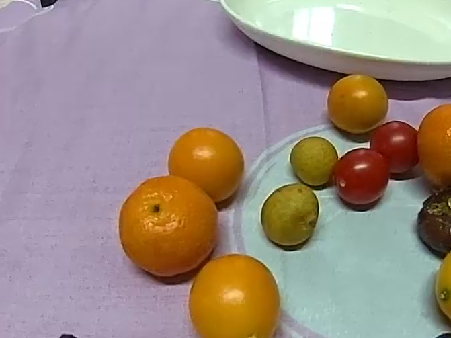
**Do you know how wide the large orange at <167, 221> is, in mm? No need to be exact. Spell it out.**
forty-two millimetres

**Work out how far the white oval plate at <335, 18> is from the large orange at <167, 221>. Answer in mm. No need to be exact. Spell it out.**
three hundred six millimetres

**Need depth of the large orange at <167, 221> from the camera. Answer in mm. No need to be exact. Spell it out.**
one hundred sixty-six millimetres

